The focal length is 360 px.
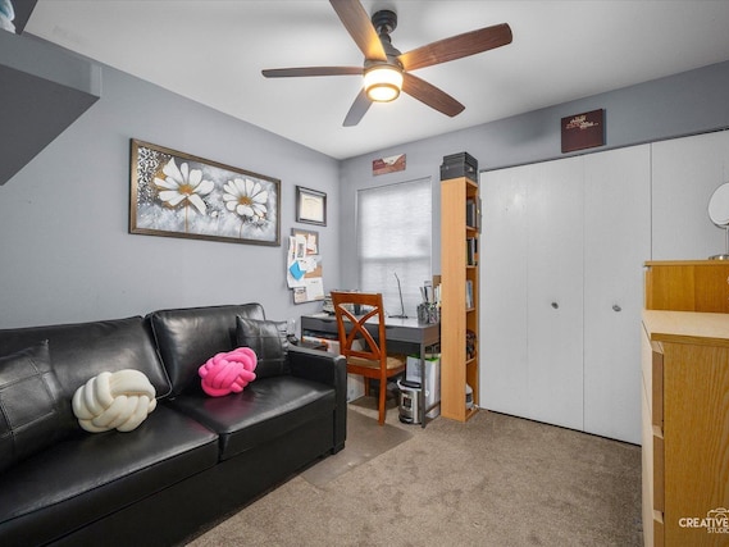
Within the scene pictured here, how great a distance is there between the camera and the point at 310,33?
196 centimetres

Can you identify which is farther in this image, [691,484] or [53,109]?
[691,484]

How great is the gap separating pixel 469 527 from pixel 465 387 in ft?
4.25

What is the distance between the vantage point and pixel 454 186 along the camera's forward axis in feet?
9.63

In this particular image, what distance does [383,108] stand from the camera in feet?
9.32

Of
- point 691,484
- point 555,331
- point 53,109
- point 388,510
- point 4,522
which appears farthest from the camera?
point 555,331

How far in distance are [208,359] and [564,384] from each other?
2.61 m

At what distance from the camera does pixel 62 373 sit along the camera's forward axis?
1.64m

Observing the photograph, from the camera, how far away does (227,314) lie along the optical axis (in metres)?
2.47

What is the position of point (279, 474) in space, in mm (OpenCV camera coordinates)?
(-462, 1101, 1950)

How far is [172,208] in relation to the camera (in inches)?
101

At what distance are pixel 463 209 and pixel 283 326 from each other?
169 centimetres

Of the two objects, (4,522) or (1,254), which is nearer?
(4,522)

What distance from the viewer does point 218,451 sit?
1.65 meters

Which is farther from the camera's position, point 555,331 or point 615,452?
point 555,331

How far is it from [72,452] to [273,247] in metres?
2.16

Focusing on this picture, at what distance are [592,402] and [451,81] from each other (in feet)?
8.36

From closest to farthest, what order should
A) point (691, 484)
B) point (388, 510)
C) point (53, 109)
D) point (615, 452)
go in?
point (53, 109) < point (691, 484) < point (388, 510) < point (615, 452)

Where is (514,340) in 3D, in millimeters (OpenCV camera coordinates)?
(1265, 562, 2995)

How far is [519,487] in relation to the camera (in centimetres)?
198

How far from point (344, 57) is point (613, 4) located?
142 centimetres

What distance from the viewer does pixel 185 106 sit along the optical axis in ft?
8.73

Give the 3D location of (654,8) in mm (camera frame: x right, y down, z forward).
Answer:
(1455, -1332, 1780)
